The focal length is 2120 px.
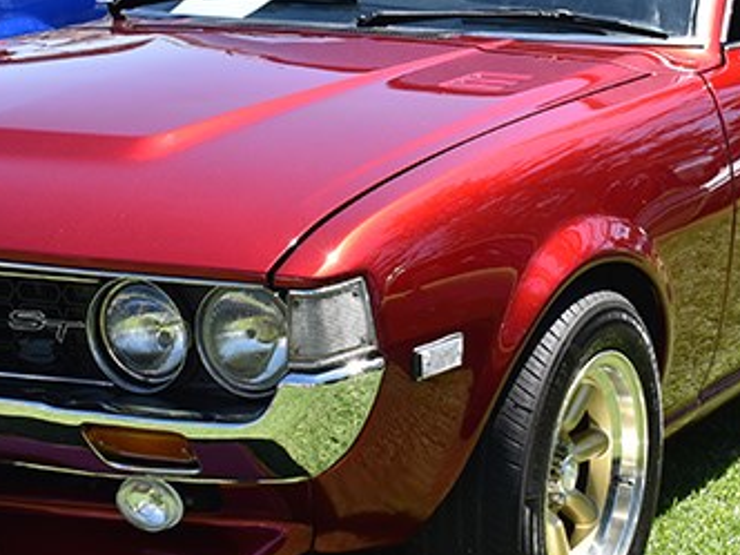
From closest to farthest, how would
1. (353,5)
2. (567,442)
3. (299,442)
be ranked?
(299,442)
(567,442)
(353,5)

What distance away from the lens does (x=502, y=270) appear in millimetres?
3623

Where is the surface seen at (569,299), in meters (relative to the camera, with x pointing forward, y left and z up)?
(3.88, -0.36, -0.04)

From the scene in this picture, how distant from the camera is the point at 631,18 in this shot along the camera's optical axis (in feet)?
15.3

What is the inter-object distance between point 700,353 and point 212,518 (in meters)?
1.36

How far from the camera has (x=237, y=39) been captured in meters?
4.65

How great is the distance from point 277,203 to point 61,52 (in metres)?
1.30

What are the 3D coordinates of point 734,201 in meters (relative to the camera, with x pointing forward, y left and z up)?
(4.43, -0.76, 0.16)

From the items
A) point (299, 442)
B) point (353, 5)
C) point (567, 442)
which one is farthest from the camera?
point (353, 5)

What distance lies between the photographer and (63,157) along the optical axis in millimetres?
3670

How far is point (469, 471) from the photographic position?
3.67 meters

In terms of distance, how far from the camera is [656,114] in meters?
4.22

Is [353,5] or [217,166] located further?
[353,5]

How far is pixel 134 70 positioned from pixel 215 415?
116cm

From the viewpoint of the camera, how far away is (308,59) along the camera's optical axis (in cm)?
438

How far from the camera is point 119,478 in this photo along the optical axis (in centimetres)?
348

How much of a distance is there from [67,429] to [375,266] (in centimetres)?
56

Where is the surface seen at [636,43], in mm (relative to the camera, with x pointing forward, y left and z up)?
(4571, -575, 505)

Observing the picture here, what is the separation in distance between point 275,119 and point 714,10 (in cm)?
125

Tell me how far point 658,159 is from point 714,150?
26cm

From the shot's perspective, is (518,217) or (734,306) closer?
(518,217)

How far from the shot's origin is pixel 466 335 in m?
3.54

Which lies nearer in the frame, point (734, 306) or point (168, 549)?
point (168, 549)
